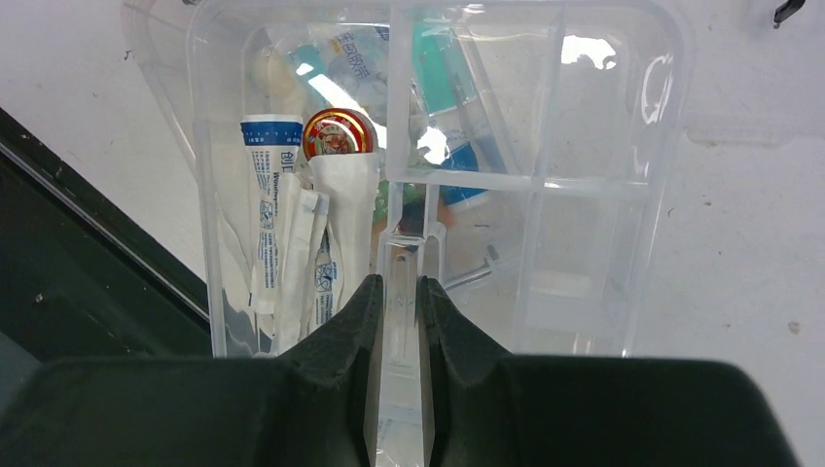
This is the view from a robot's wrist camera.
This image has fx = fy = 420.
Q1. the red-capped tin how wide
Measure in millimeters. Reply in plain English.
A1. Side to side, the width of the red-capped tin is about 17 millimeters.

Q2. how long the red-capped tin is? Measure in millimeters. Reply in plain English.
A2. Tip to tip, the red-capped tin measures about 26 millimeters.

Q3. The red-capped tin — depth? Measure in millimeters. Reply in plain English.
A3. The photo places the red-capped tin at a depth of 154 millimeters.

